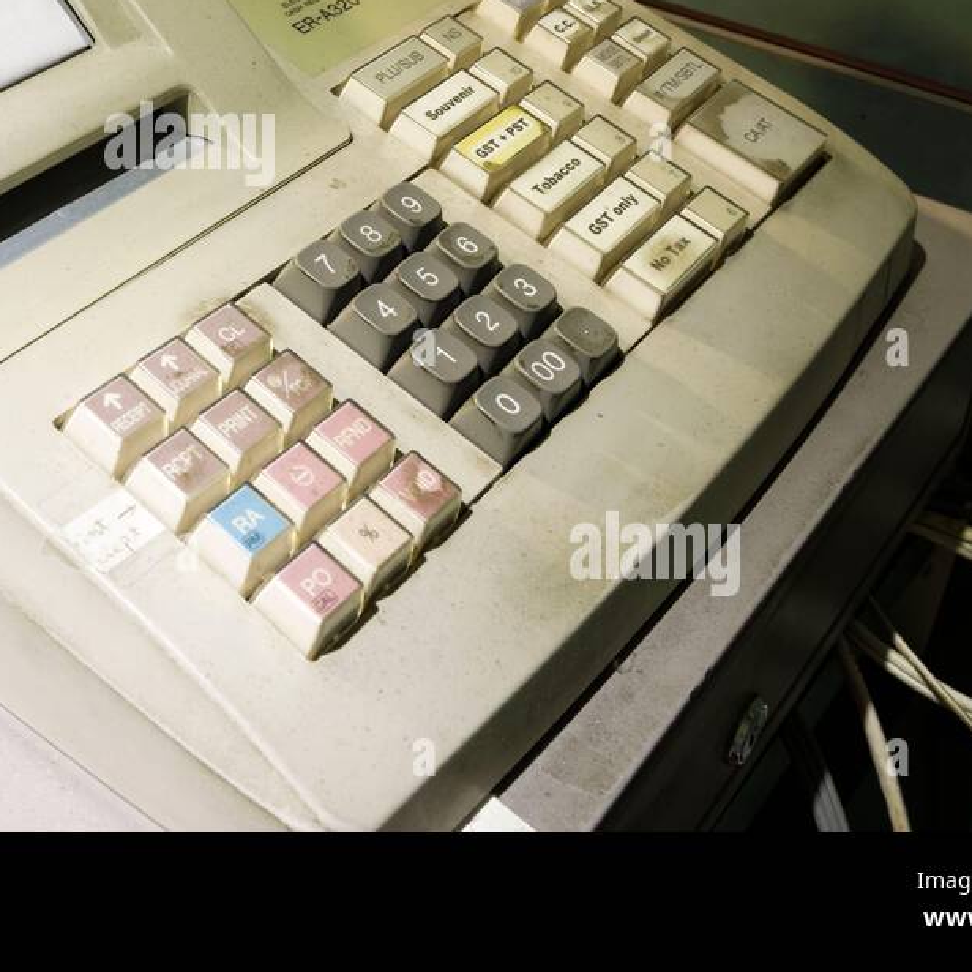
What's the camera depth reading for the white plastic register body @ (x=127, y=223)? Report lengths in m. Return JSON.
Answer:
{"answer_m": 0.620}
